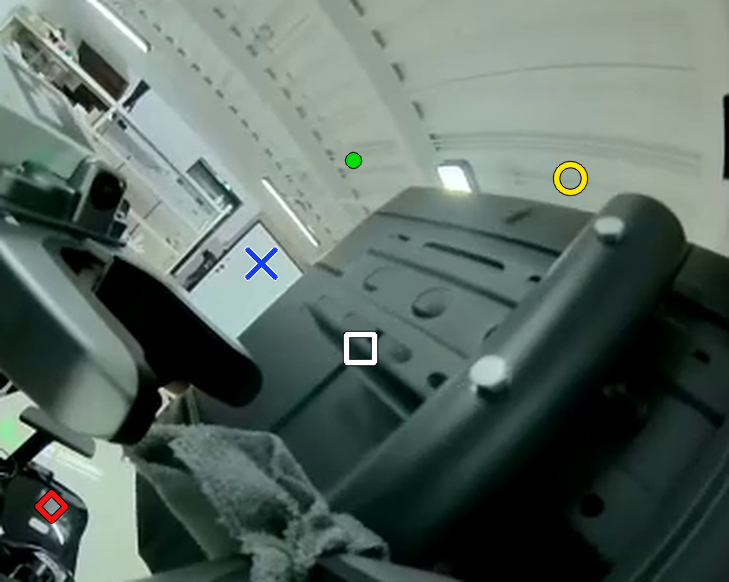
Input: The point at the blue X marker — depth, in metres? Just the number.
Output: 2.28
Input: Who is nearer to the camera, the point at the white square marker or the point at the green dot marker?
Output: point at the white square marker
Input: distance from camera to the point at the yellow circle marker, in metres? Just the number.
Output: 1.71
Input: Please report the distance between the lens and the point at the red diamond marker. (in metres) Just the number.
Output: 0.48
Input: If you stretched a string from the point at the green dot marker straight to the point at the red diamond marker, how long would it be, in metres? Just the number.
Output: 3.42
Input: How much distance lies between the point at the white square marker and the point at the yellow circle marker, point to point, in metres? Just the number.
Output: 1.95
